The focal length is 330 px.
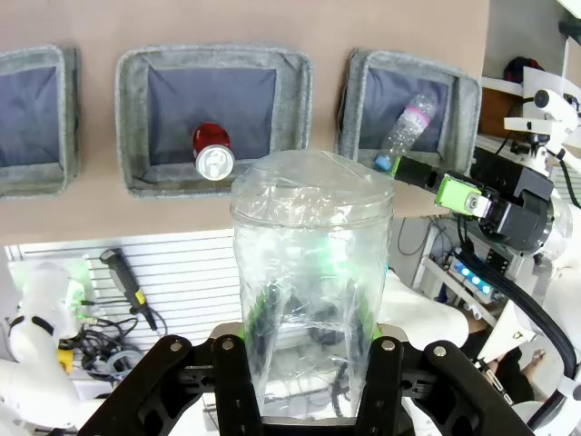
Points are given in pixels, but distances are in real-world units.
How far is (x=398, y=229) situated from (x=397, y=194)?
4.477 ft

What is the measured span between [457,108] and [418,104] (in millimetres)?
101

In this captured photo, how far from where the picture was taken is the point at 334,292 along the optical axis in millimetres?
98

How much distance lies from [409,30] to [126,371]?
1.122m

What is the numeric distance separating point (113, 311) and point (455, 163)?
0.898m

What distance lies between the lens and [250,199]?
3.92 inches

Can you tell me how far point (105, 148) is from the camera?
471 millimetres

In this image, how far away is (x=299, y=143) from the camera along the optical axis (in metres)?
0.518

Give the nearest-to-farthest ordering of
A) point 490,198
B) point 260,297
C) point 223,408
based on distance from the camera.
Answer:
point 223,408 → point 260,297 → point 490,198

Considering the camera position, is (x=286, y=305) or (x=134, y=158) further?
(x=134, y=158)

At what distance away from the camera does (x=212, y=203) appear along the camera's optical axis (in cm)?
58.1

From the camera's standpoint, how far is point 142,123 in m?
0.467

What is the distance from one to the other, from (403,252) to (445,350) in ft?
6.990

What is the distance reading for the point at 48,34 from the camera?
1.146 ft

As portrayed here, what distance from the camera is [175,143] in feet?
1.658

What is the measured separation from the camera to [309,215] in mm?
93

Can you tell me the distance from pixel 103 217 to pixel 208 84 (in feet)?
0.971

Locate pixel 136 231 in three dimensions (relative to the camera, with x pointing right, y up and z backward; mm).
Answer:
(-290, -17, -554)

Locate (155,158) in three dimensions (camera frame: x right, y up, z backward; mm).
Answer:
(-230, 105, -503)

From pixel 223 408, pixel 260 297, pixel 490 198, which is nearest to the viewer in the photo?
pixel 223 408

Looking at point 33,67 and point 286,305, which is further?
point 33,67

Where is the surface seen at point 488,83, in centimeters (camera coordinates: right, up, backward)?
(102.5, 73.7, -143.0)

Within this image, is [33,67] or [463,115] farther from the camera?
[463,115]
